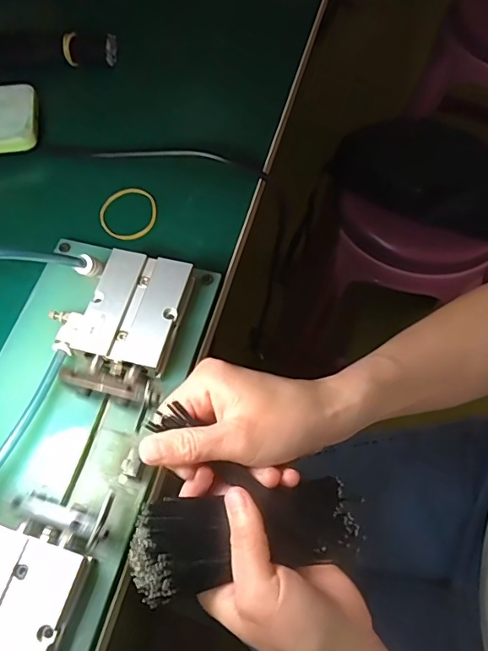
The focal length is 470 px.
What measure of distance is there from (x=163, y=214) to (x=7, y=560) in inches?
9.87

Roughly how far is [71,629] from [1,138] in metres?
0.346

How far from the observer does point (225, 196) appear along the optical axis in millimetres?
369

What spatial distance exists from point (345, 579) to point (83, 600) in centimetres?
13.9

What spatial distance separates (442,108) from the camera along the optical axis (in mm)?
1405

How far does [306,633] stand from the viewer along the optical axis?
8.11 inches

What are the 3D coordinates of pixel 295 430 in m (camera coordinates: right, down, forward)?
(0.026, 0.057, 0.247)

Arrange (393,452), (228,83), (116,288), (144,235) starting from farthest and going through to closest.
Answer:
(228,83) → (393,452) → (144,235) → (116,288)

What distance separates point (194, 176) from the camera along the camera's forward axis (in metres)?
0.377

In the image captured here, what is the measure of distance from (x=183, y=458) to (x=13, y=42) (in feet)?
1.376

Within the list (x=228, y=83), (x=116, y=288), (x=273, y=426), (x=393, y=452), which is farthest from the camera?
(x=228, y=83)

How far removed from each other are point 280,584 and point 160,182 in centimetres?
29.2

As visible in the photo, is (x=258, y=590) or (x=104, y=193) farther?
(x=104, y=193)

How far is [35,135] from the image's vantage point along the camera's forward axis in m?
0.378

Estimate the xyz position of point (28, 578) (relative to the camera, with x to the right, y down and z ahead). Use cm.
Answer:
(-10.5, 12.4, 21.1)

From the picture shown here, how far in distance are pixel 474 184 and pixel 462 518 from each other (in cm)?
43.6

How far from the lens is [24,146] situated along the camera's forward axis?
374 millimetres

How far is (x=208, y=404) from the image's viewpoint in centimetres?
25.3

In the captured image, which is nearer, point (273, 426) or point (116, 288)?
point (273, 426)

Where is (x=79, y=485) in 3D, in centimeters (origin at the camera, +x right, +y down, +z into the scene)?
(-9.3, 9.0, 25.1)

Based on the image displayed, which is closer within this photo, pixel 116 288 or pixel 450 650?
pixel 116 288

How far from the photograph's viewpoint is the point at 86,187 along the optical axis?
37.2 centimetres

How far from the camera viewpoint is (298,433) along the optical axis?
0.814 ft
